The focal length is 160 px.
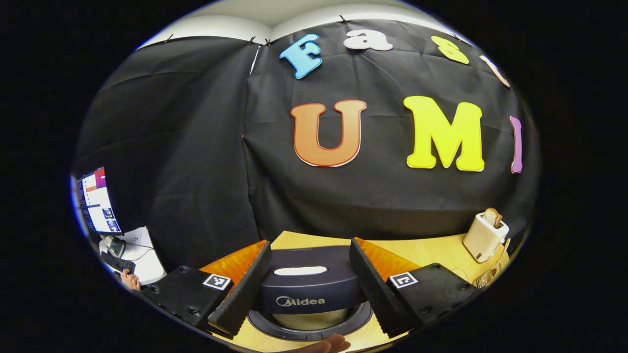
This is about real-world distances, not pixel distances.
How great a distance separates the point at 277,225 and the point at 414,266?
73.5cm

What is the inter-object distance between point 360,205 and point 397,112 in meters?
0.39

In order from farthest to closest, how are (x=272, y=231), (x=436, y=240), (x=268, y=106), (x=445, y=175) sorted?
(x=272, y=231) > (x=268, y=106) > (x=436, y=240) > (x=445, y=175)

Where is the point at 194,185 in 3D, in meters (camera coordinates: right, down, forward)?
(-0.523, 0.035, 0.538)

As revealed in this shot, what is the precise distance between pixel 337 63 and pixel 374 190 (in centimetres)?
60.1

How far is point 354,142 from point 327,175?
6.50 inches

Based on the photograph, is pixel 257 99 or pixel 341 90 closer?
pixel 341 90

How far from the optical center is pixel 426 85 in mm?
331

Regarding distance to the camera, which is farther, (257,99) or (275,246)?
(257,99)

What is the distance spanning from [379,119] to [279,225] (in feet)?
2.27

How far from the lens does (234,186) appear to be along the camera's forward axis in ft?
2.20

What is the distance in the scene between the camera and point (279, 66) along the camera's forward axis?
1.926ft

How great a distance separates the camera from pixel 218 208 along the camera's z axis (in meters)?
0.62

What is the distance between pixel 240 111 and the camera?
64.1cm

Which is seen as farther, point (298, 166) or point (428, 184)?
point (298, 166)

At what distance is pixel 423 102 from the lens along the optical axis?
1.173 ft

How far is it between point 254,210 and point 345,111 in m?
0.66

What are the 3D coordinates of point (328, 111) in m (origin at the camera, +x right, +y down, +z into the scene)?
(0.058, -0.290, 0.535)

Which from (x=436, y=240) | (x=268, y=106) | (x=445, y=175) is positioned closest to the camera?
(x=445, y=175)

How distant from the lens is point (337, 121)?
527mm

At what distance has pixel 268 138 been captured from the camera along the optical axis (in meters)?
0.63

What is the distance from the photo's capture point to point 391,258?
9.4 cm

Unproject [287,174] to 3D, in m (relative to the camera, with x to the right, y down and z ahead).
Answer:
(-0.105, -0.020, 0.616)
